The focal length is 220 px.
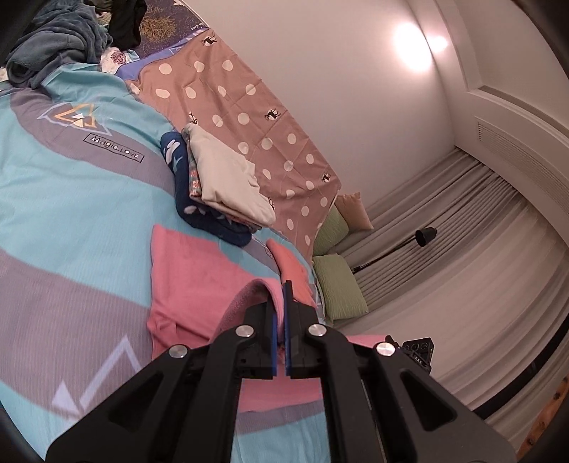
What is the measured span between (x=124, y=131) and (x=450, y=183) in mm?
2239

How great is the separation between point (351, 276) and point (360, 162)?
900mm

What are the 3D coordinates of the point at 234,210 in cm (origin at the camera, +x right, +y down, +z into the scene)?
(-9.4, -4.3, 42.9)

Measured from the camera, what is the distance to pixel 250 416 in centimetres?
24.8

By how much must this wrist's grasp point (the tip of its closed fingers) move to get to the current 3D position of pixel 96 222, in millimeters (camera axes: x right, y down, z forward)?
(-267, -50, 101)

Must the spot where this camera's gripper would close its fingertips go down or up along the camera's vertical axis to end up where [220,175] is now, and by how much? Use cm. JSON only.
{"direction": "up", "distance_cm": 14.4}

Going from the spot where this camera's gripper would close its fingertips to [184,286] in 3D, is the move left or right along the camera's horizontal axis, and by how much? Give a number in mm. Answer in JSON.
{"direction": "left", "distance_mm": 151}

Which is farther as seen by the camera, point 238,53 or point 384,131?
point 384,131

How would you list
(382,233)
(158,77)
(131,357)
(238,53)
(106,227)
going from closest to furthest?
1. (131,357)
2. (106,227)
3. (158,77)
4. (238,53)
5. (382,233)

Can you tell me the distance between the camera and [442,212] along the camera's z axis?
4.797 ft

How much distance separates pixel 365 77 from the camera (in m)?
1.167

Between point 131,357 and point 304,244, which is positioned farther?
point 304,244

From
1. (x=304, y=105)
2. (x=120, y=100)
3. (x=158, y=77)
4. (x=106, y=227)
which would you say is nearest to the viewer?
(x=106, y=227)

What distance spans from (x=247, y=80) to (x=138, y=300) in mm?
1223

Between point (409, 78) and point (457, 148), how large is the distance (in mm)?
1003

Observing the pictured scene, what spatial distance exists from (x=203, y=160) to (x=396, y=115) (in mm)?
1655

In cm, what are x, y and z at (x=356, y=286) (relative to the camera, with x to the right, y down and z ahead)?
(53.9, 38.7, 148.5)

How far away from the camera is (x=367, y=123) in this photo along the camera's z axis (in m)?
1.417

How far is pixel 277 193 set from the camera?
1.225 metres

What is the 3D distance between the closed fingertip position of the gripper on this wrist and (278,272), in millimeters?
564

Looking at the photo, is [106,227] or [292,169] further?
[292,169]

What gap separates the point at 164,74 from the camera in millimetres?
695

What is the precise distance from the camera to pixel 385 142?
1.548m

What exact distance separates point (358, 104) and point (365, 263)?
123.5 cm

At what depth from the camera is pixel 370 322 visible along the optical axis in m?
1.422

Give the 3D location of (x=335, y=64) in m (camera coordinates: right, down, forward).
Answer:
(0.350, -1.094, 1.092)

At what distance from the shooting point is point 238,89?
3.241 ft
